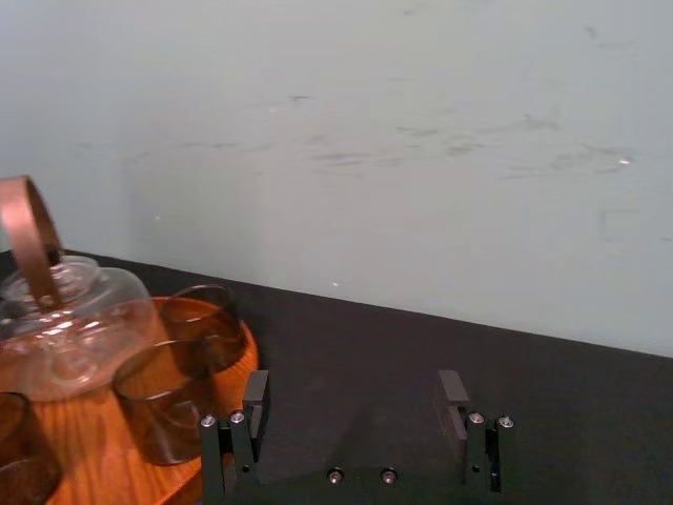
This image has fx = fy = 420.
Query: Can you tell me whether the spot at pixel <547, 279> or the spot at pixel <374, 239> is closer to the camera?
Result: The spot at pixel <547, 279>.
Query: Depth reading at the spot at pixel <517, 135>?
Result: 13.0 inches.
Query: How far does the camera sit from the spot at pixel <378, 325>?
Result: 16.5 inches.
